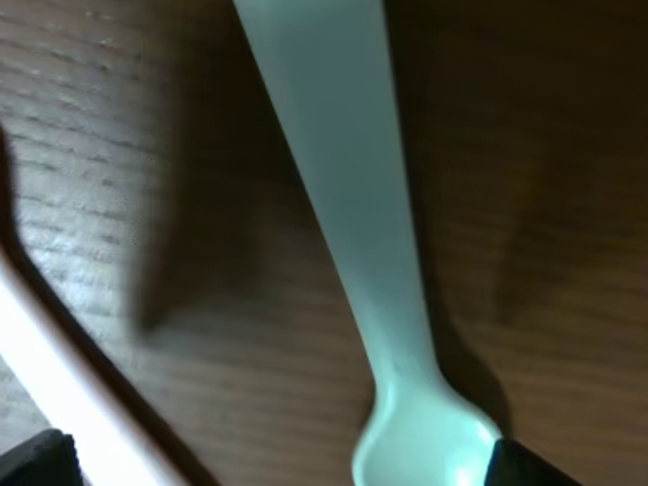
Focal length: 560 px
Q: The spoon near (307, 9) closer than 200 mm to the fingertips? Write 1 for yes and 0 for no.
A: 1
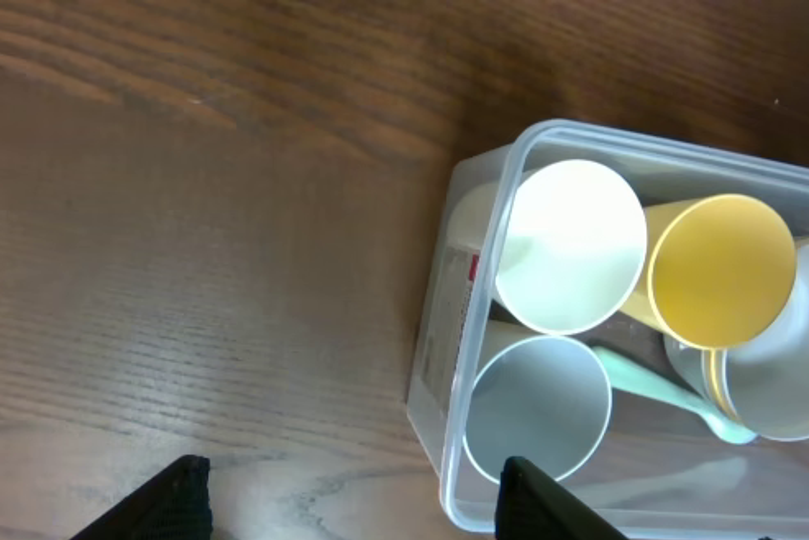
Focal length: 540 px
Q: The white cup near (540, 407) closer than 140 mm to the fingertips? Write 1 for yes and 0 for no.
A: 0
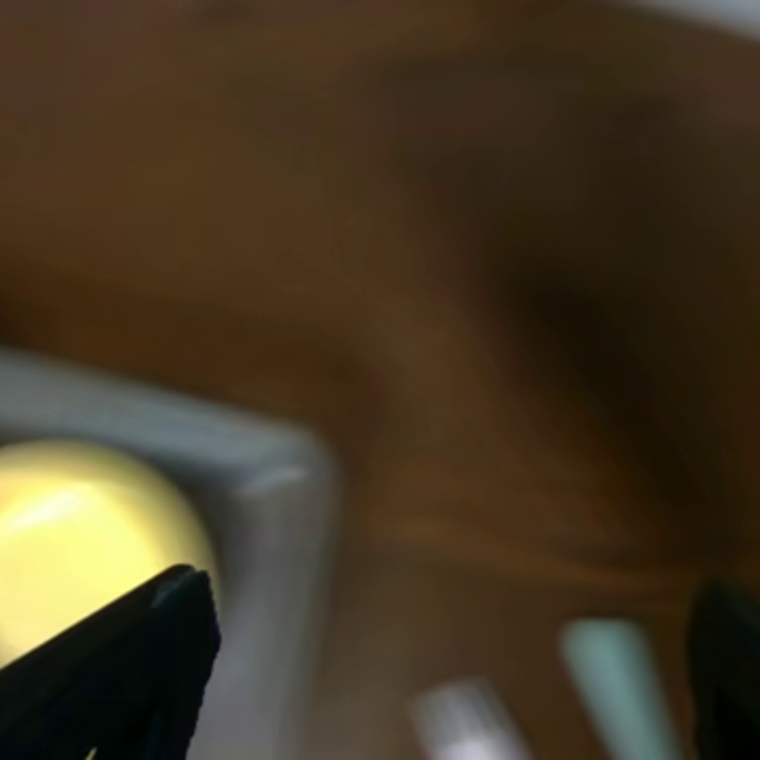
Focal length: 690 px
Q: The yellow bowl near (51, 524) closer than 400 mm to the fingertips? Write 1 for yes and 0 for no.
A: 1
